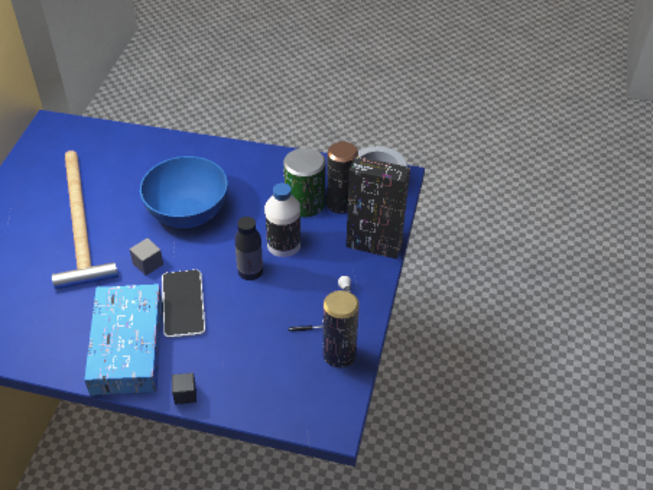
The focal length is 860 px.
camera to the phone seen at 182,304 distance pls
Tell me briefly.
Around 1.43 m.

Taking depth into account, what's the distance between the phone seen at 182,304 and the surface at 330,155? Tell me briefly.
They're about 0.36 m apart.

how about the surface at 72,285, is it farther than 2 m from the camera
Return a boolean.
False

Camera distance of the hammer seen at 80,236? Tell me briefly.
The camera is 1.52 m from the hammer seen at 80,236.

